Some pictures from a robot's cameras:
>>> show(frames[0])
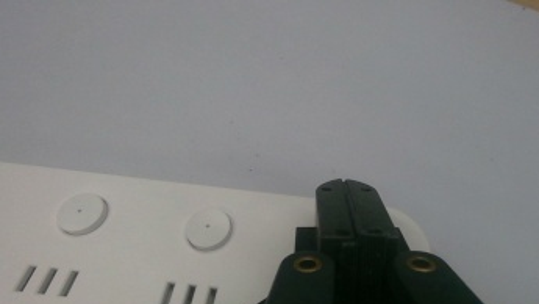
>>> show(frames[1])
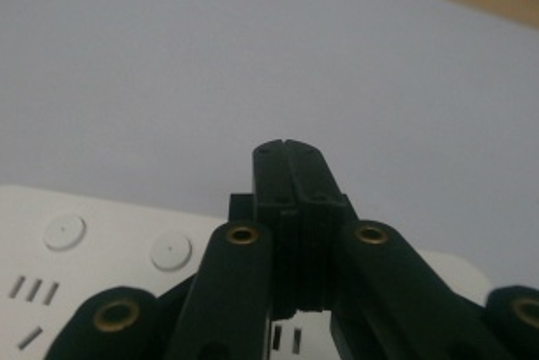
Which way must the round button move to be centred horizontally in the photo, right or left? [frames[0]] right
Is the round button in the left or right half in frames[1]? left
